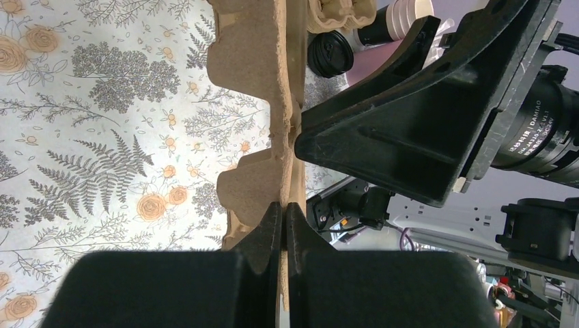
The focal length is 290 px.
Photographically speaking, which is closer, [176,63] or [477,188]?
[176,63]

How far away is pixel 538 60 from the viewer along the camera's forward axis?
0.137 metres

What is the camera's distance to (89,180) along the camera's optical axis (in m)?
0.374

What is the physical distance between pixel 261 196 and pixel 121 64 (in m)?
0.350

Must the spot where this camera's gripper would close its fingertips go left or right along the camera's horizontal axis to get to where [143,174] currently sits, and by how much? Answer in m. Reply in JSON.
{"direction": "left", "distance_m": 0.208}

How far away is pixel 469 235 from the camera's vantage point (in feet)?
1.609

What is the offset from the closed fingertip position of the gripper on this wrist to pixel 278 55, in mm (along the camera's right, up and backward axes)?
(-3, 67, 23)

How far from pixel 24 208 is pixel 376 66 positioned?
64.6 cm

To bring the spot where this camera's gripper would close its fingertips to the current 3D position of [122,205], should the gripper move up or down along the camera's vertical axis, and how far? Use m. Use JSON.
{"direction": "down", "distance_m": 0.034}

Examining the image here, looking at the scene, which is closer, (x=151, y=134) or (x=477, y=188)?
(x=151, y=134)

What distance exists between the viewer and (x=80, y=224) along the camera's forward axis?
369 millimetres

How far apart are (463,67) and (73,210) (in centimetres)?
43.2

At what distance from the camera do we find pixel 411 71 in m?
0.197

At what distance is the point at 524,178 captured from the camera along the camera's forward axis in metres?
0.703

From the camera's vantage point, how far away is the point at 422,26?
190mm

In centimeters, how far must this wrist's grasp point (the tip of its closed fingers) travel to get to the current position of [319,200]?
50.9

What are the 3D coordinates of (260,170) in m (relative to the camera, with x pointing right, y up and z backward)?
(-0.016, -0.002, -0.155)

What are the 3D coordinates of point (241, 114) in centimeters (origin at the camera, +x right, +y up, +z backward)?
(-8.7, 9.3, -51.6)

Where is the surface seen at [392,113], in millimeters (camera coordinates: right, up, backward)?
(51, 27, -147)

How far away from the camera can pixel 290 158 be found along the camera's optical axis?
14.5 centimetres

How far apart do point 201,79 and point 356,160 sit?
0.381 m

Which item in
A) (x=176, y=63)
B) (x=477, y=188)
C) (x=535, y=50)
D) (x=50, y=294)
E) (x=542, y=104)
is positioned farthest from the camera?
(x=477, y=188)

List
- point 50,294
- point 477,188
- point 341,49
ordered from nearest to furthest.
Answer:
1. point 50,294
2. point 341,49
3. point 477,188

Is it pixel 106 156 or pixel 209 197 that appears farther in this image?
pixel 209 197

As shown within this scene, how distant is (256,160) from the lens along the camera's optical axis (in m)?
0.165

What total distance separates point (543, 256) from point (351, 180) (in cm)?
40.0

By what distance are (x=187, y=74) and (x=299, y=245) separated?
0.429m
